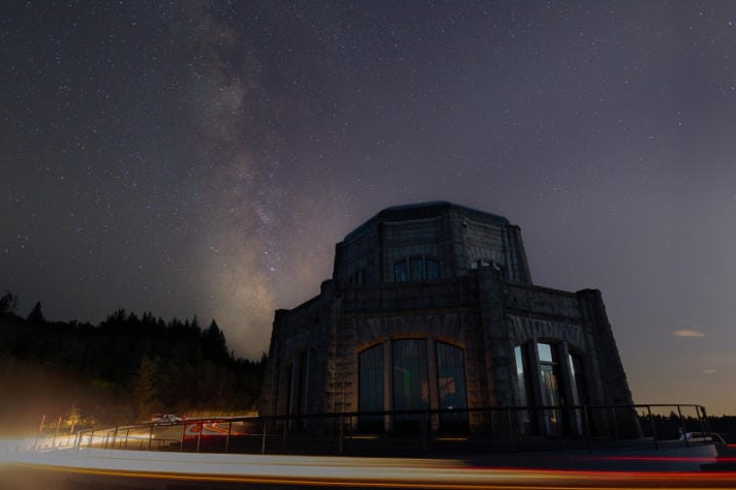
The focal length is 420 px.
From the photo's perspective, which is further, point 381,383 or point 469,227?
point 469,227

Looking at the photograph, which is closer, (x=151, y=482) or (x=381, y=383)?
(x=151, y=482)

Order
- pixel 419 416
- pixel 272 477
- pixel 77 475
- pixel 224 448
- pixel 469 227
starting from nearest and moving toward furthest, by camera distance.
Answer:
pixel 272 477, pixel 77 475, pixel 224 448, pixel 419 416, pixel 469 227

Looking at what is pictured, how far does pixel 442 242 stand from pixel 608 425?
11991mm

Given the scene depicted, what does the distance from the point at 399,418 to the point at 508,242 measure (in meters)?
14.2

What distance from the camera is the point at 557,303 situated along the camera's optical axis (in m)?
18.9

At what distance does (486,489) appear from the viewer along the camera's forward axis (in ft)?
20.4

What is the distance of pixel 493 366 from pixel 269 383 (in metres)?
12.0

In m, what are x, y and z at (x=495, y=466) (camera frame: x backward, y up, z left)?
(-8.17, -4.31, -2.48)

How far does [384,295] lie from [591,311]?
9501 millimetres

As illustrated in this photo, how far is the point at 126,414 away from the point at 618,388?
7745 centimetres

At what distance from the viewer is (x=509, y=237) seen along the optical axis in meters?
26.7

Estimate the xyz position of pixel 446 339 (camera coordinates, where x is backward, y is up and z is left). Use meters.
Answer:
(-17.06, -3.85, -3.16)

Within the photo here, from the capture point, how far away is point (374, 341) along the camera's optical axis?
58.0 ft

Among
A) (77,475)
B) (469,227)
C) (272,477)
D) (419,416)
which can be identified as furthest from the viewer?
(469,227)

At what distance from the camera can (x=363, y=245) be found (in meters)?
26.8

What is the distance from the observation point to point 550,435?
1582cm

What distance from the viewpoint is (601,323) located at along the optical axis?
18.9 metres

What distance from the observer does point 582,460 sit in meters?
8.54

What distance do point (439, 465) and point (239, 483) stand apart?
3732 millimetres

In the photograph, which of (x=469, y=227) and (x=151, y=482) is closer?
(x=151, y=482)

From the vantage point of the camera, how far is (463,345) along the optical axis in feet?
54.9

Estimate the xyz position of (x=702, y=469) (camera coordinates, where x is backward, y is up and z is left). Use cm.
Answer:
(-764, -406, -602)
